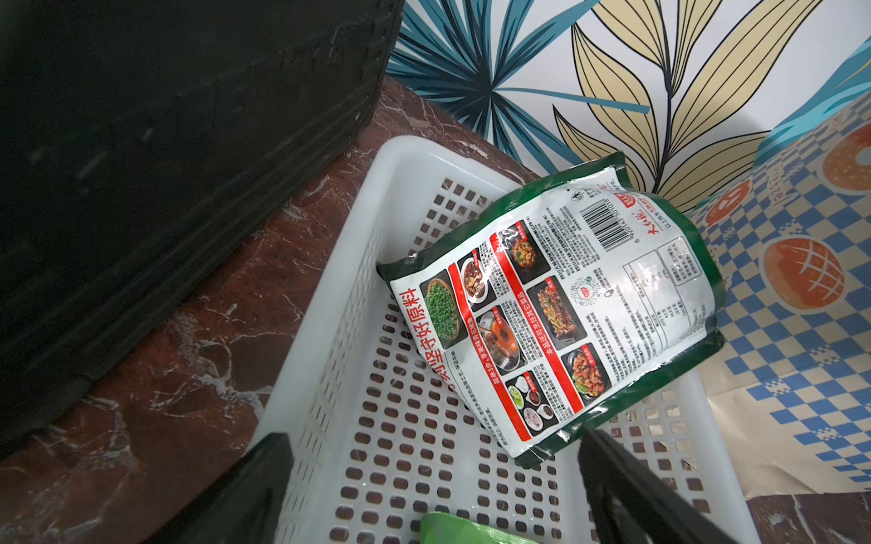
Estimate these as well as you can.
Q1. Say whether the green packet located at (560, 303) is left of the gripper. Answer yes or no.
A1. no

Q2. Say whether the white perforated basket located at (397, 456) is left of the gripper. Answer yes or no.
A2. yes

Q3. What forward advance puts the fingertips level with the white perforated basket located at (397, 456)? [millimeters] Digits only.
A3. 68

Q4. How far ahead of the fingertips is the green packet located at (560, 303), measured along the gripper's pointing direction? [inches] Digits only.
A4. 4.7

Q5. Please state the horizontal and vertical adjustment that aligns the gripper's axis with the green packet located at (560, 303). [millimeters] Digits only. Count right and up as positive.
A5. (89, -28)

